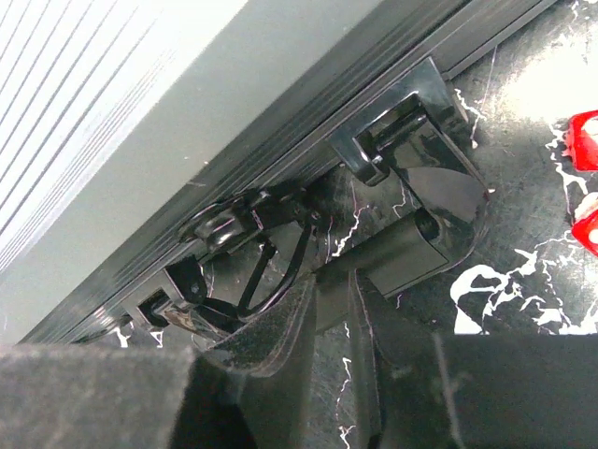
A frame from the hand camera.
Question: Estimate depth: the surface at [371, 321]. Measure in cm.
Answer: 9.4 cm

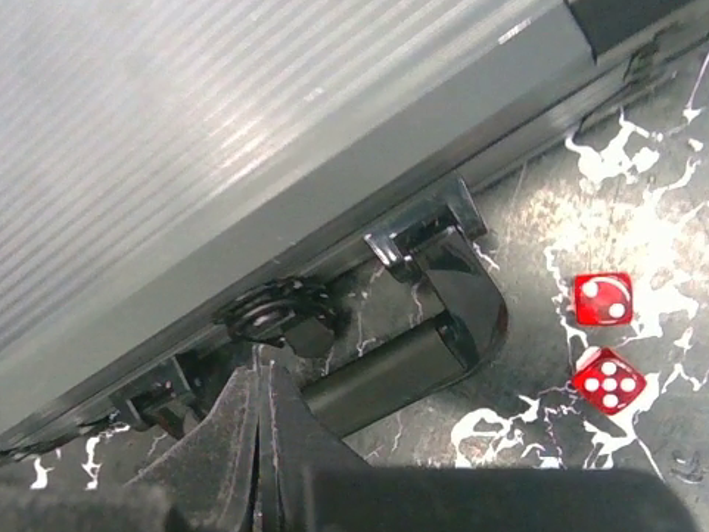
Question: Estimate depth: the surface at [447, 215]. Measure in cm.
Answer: 21.1 cm

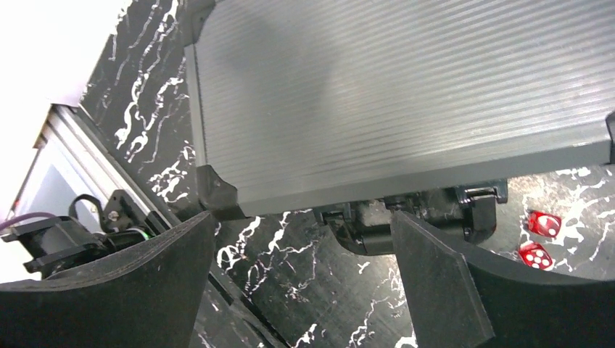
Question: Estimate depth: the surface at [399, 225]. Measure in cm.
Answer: 13.7 cm

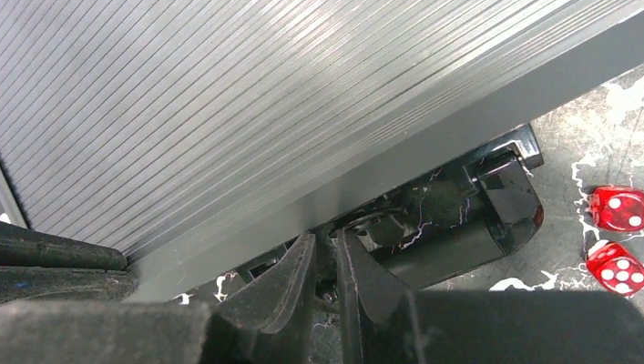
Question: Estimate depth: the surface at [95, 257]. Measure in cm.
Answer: 15.9 cm

